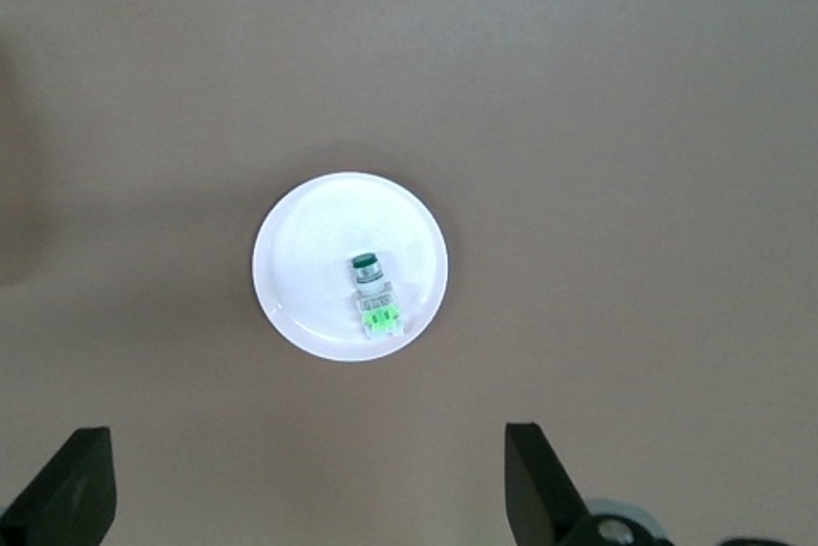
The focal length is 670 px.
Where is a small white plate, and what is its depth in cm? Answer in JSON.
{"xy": [340, 217], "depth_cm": 63.1}
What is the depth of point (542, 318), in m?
0.650
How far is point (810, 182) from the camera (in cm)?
62.2
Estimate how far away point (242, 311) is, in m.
0.654
